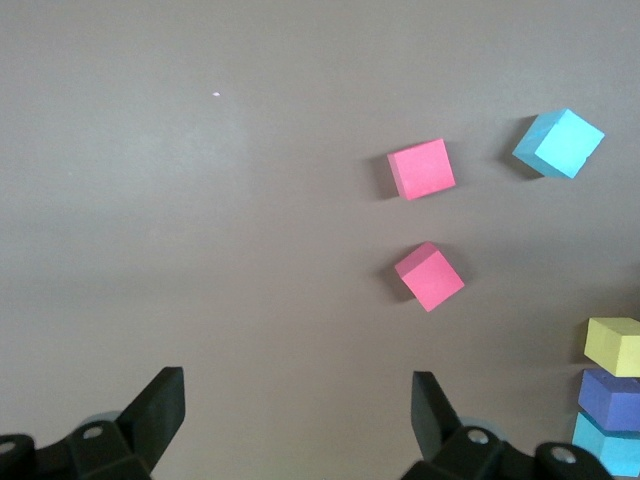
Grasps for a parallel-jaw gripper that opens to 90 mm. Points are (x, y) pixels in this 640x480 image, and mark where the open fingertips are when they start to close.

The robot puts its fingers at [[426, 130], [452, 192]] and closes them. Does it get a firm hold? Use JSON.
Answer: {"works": true}

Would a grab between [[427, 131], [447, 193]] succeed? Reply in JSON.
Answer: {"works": true}

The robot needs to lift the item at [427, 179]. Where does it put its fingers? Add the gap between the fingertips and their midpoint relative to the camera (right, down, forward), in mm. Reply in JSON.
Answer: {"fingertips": [[385, 171], [453, 169]], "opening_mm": 88, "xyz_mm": [123, -95, 495]}

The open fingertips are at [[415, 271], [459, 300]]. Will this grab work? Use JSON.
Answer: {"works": false, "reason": "finger_hits_object"}

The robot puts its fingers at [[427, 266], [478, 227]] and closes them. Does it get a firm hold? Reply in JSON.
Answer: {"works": false, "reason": "finger_hits_object"}

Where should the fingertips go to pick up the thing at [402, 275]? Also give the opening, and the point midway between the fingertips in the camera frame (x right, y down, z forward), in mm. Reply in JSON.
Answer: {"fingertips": [[403, 292], [451, 257]], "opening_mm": 80, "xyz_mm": [140, 41, 523]}

